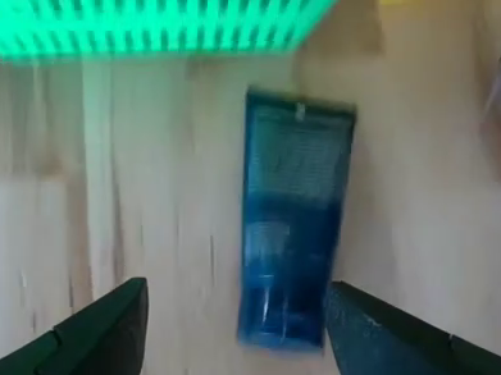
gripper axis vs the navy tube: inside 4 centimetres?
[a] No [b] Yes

b

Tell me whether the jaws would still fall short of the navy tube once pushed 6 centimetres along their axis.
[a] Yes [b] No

b

